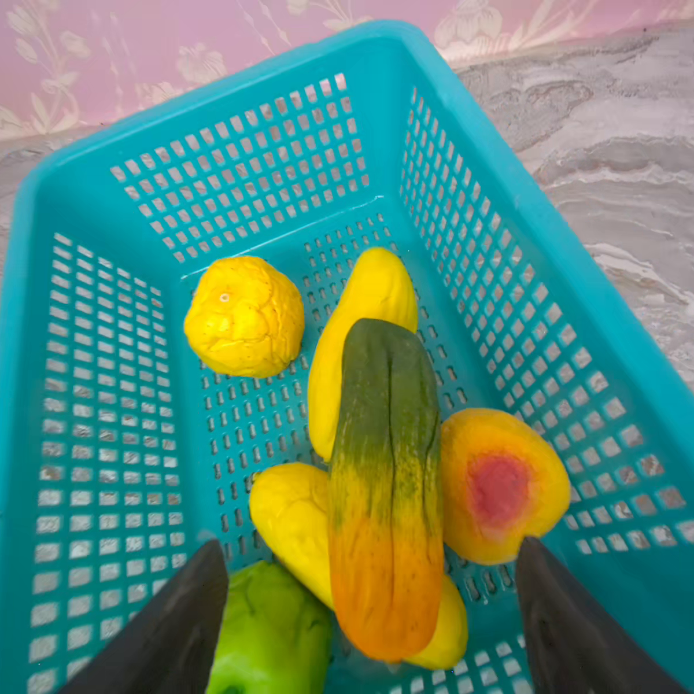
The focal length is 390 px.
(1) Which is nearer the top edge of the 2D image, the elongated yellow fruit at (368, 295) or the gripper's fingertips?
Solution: The elongated yellow fruit at (368, 295) is closer to the top edge than the gripper's fingertips.
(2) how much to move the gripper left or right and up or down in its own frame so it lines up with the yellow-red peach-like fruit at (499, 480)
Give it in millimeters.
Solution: It's 61 millimeters to the right and 45 millimeters down.
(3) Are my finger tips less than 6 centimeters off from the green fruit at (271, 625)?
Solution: nope
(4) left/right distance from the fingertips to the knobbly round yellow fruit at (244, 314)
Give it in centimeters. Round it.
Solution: That's 7 centimeters to the left.
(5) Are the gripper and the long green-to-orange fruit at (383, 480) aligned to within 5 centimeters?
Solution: yep
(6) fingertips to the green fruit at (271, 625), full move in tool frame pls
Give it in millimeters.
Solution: The TCP reaches the green fruit at (271, 625) after a tool-frame translation of 40 millimeters to the left, 86 millimeters down and 34 millimeters forward.
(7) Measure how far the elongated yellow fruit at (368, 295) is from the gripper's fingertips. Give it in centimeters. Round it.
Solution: Close to 17 centimeters.
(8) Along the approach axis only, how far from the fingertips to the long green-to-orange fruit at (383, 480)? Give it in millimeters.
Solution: 57 millimeters.
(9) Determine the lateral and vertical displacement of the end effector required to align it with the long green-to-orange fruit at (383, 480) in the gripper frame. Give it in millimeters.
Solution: The alignment correction needed for the long green-to-orange fruit at (383, 480) in the end effector's frame is 7 millimeters to the right and 32 millimeters down.
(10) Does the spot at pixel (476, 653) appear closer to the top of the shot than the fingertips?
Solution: Nope.
